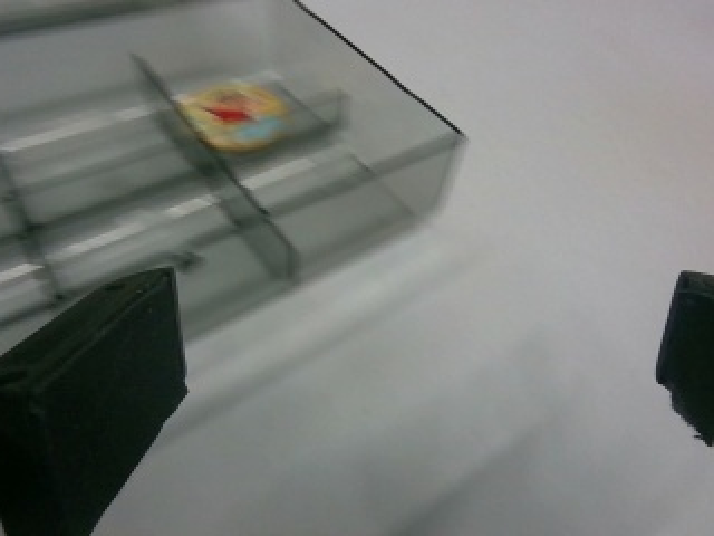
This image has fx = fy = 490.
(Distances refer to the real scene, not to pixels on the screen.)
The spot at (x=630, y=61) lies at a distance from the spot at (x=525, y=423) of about 25.5 cm.
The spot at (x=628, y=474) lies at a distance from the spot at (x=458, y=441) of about 5.1 cm.
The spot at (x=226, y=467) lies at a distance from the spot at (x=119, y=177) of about 12.1 cm.
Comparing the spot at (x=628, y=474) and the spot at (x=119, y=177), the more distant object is the spot at (x=119, y=177).
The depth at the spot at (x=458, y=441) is 14.0 cm.
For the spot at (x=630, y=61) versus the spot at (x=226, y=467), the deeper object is the spot at (x=630, y=61).
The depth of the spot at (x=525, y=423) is 14.5 cm.
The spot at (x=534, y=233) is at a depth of 19.3 cm.
